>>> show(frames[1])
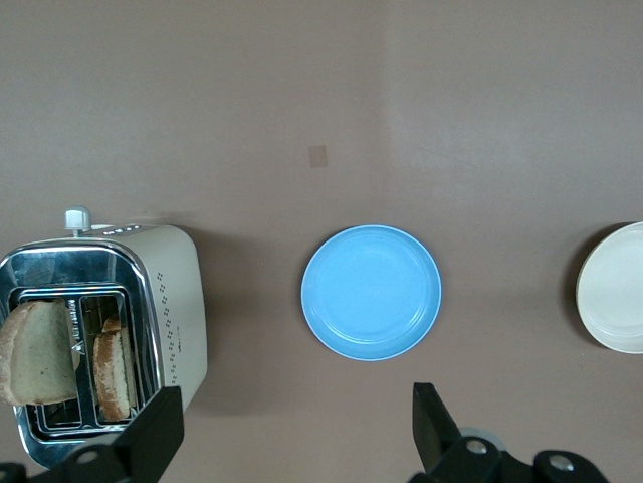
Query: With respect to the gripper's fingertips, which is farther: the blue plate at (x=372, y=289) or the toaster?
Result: the blue plate
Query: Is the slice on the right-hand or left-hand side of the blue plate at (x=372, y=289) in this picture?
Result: left
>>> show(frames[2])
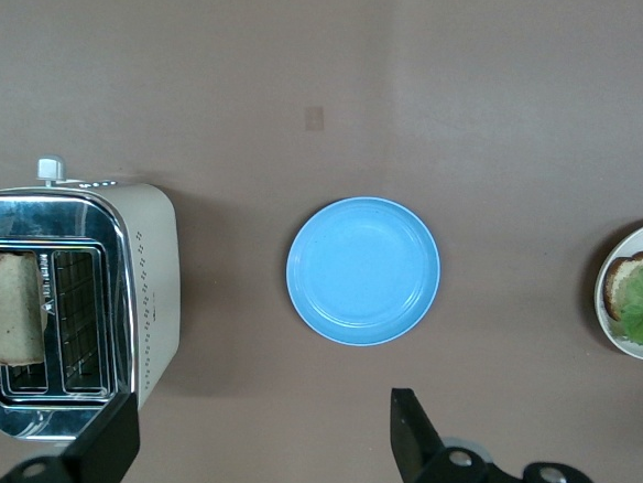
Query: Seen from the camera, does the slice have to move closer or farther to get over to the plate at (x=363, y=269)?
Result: farther
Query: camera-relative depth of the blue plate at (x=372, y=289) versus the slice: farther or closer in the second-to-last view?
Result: farther
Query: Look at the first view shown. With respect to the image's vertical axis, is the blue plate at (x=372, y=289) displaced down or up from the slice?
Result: up
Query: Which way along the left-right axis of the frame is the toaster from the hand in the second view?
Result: left
